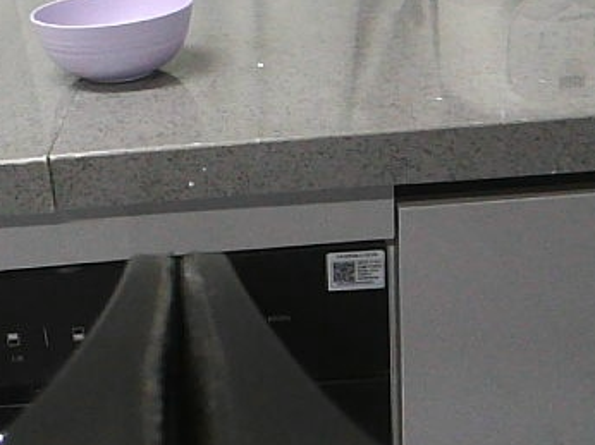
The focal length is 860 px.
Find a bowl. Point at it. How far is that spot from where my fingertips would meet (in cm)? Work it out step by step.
Where the fingertips would meet: at (178, 320), depth ≈ 12.0 cm
Bowl: at (105, 35), depth ≈ 64.1 cm
Forward = object depth - fingertip depth = 64.1 - 12.0 = 52.1 cm
Right of the fingertips ≈ -5.4 cm
Down from the fingertips ≈ -8.3 cm
Total distance = √(forward² + right² + down²) = √(52.1² + (-5.4)² + (-8.3)²) = 53.0 cm
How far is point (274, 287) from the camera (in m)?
0.605
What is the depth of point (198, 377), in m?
0.092
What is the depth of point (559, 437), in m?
0.636
